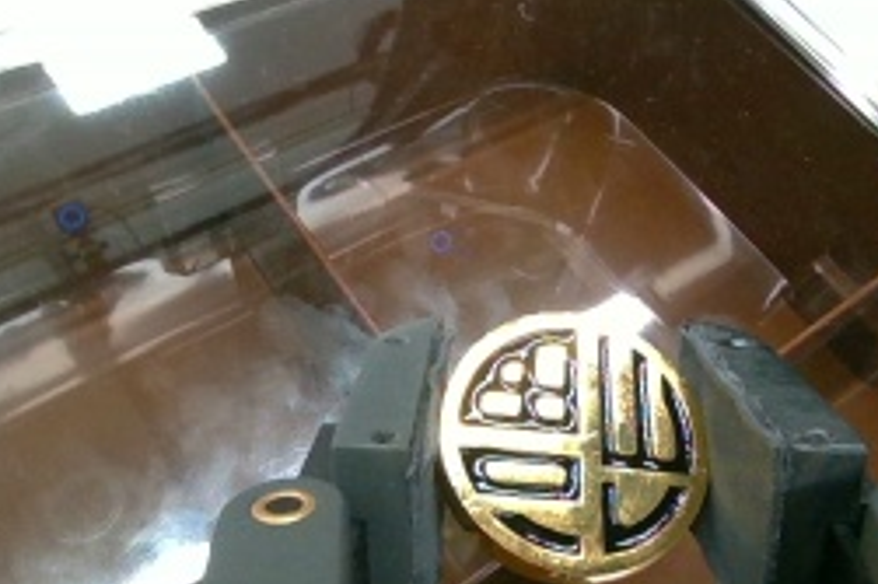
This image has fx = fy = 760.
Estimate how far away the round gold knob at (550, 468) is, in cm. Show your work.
Physical size ~ 3.2 cm
Edges: (486, 533), (664, 355)
Size in pixels = sqrt((664 - 486)**2 + (533 - 355)**2) = 252 px
Distance from the camera = focal length * physical size / size in pixels = 760 * 3.2 / 252 = 9.7 cm
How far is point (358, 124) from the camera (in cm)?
21.7
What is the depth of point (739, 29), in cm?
19.5
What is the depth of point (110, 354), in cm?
18.8
